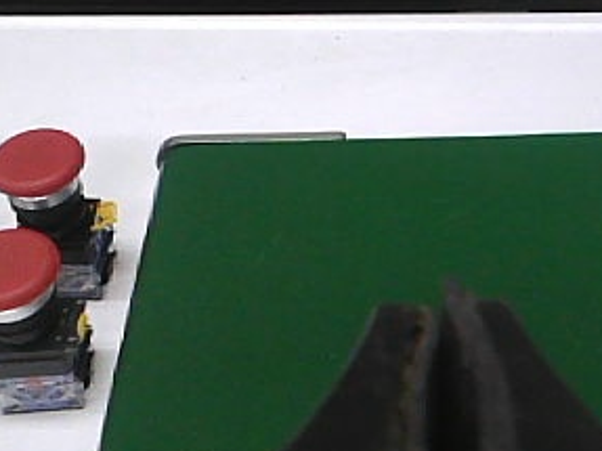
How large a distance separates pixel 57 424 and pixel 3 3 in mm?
312

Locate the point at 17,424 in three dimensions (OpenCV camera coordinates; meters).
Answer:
(-0.111, 0.078, 0.440)

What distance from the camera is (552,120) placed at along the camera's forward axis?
1.773ft

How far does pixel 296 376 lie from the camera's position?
361 mm

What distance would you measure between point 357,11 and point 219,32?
85 millimetres

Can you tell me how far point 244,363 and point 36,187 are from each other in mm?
123

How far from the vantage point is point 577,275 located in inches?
14.94

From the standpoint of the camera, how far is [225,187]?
427 millimetres

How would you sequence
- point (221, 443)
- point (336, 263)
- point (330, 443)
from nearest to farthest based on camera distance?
point (330, 443) < point (221, 443) < point (336, 263)

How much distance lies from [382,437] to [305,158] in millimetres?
354

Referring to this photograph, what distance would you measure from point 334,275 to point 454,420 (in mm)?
281

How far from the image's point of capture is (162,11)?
2.097 feet

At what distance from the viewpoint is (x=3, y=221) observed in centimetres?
52.1

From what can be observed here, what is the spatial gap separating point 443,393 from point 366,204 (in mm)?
299

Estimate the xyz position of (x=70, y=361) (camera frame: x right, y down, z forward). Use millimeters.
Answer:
(-88, 52, 422)

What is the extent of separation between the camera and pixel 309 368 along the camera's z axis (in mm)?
363

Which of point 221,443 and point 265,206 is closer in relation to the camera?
point 221,443

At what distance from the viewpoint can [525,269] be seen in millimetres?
384

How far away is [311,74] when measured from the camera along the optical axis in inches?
22.94

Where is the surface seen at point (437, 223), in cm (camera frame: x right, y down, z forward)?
(5.4, -0.1, 40.4)

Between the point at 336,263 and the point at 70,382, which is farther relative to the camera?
the point at 70,382

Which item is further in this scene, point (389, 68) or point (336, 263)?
point (389, 68)

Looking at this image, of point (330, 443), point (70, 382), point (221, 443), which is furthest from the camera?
point (70, 382)
